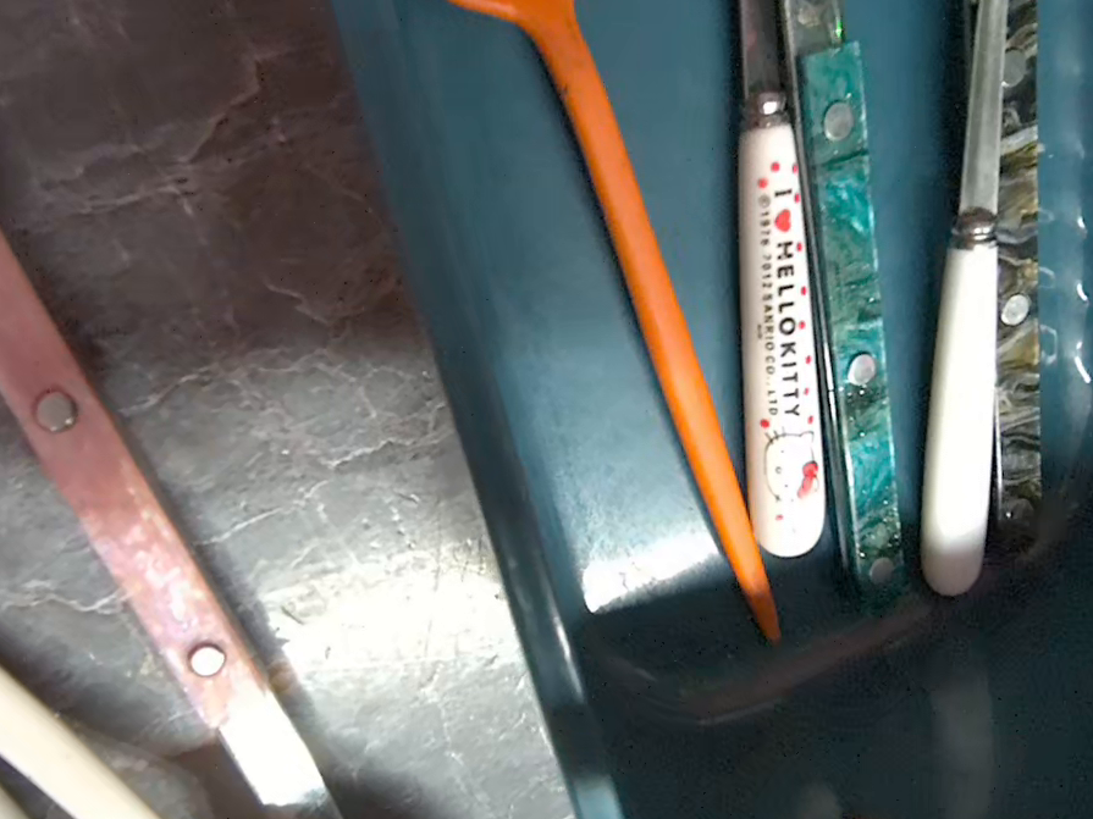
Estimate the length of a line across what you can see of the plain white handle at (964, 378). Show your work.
Actual size ~ 7.5 cm
Endpoints: (950, 595), (973, 245)
Apparent size = sqrt((973 - 950)**2 + (595 - 245)**2) = 351 px
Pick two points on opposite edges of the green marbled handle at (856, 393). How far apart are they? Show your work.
Actual size ~ 10.8 cm
Endpoints: (826, 51), (875, 595)
Apparent size = sqrt((875 - 826)**2 + (595 - 51)**2) = 546 px
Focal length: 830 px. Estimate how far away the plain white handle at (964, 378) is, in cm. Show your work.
Depth = focal length * actual size / apparent size = 830 * 7.5 / 351 = 17.7 cm
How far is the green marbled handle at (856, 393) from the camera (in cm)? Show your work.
Depth = focal length * actual size / apparent size = 830 * 10.8 / 546 = 16.4 cm
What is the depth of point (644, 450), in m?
0.167
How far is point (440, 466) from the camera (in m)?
0.159
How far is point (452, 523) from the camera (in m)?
0.162
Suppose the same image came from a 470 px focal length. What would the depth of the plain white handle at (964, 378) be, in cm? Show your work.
Depth = focal length * actual size / apparent size = 470 * 7.5 / 351 = 10.0 cm
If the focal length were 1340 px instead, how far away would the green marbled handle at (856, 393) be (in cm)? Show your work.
Depth = focal length * actual size / apparent size = 1340 * 10.8 / 546 = 26.5 cm
